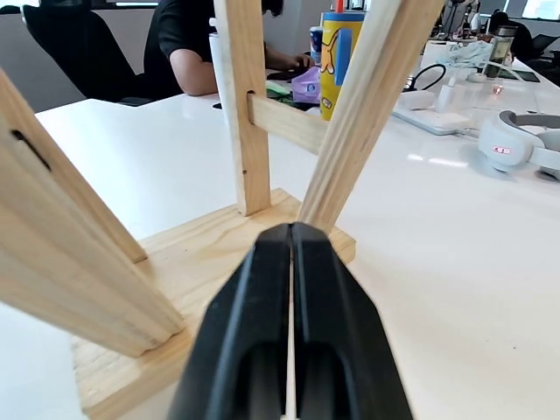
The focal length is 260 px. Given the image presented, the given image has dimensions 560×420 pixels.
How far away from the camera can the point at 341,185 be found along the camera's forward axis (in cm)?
14.8

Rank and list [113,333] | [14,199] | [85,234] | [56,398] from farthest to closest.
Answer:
[56,398] > [113,333] > [85,234] > [14,199]

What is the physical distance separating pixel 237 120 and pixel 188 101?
64.7cm

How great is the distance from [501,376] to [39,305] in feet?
0.896

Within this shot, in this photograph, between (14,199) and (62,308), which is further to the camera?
(62,308)

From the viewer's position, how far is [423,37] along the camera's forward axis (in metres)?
0.106

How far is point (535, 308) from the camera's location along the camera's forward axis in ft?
0.754

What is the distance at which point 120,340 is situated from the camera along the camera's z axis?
13.8 cm

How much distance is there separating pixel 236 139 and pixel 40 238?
17.1 centimetres

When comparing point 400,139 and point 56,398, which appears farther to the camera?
point 400,139

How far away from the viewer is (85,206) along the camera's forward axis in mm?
187

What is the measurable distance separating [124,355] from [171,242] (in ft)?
0.357

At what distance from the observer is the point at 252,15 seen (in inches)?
7.33

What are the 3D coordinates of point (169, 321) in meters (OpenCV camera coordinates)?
(-0.068, 0.058, 0.156)

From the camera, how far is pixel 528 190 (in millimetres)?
391

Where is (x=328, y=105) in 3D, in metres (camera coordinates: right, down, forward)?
(0.104, -0.278, 0.634)

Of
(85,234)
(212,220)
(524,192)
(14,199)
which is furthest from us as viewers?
(524,192)

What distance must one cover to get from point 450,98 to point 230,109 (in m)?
0.580

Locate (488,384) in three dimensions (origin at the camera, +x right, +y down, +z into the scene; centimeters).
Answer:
(14.1, 11.2, 18.2)

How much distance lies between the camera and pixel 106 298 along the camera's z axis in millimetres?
119

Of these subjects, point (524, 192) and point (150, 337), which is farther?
point (524, 192)

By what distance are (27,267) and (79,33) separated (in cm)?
142.9

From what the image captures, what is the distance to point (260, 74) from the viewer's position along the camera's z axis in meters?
0.213
